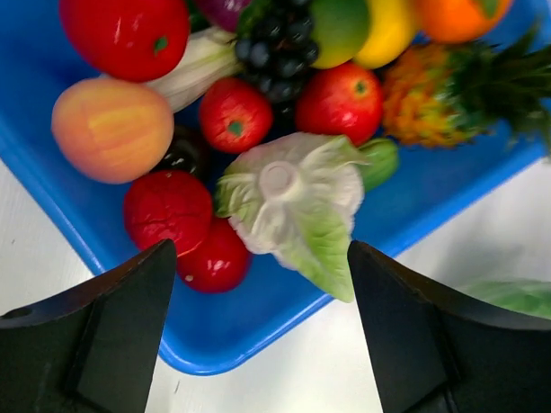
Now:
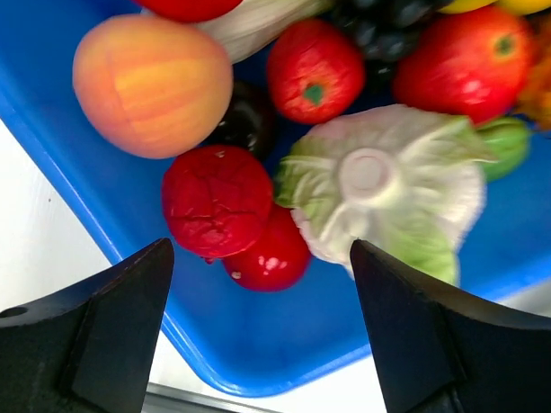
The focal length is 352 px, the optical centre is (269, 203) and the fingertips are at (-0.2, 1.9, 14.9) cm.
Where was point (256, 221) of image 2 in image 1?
[201, 222]
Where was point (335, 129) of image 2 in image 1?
[255, 153]
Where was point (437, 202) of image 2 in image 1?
[329, 193]
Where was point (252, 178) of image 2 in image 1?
[194, 190]
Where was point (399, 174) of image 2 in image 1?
[301, 176]
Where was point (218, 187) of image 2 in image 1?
[169, 197]
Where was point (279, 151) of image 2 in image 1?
[215, 176]
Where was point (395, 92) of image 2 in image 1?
[296, 124]
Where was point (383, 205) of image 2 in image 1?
[292, 199]
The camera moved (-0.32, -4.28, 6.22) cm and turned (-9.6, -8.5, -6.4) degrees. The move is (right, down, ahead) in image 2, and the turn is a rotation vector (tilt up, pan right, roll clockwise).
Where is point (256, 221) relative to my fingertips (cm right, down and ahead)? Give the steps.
In image 1: (201, 222)
Lens distortion: small
Without the rotation = (201, 222) rotated by (9.6, 8.5, 6.4) degrees = (255, 158)
Disparity in y = 158 - 221 = -63 px
Pixels from centre = 158 - 203 = -45 px
Depth = (focal length * move down - pixels from centre * move ahead) / disparity = (352 * (-4.28) - (-45) * 6.22) / (-63) = (-1506.56 - (-279.9)) / (-63) = -1226.66 / (-63) = 19.5 cm
Right of the camera = (x - centre x) * depth / focal length = (256 - 269) * 19.5 / 352 = -0.7 cm
Down from the camera = (y - centre y) * depth / focal length = (221 - 203) * 19.5 / 352 = 1.0 cm
From the fingertips = (right, down, depth) - fingertips = (-0.7, 1.0, 19.5) - (-0.2, 1.9, 14.9) = (-0.5, -0.9, 4.6) cm
If I closed now, would that point be between the fingertips? no
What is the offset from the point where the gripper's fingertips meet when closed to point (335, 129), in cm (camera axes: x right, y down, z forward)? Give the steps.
In image 1: (255, 153)
Lens distortion: small
Without the rotation = (255, 153) rotated by (9.6, 8.5, 6.4) degrees = (317, 92)
Disparity in y = 92 - 129 = -37 px
Pixels from centre = 92 - 203 = -111 px
Depth = (focal length * move down - pixels from centre * move ahead) / disparity = (352 * (-4.28) - (-111) * 6.22) / (-37) = (-1506.56 - (-690.42)) / (-37) = -816.14 / (-37) = 22.1 cm
Right of the camera = (x - centre x) * depth / focal length = (335 - 269) * 22.1 / 352 = 4.1 cm
Down from the camera = (y - centre y) * depth / focal length = (129 - 203) * 22.1 / 352 = -4.6 cm
From the fingertips = (right, down, depth) - fingertips = (4.1, -4.6, 22.1) - (-0.2, 1.9, 14.9) = (4.3, -6.5, 7.2) cm
If I closed now, would that point be between the fingertips? no
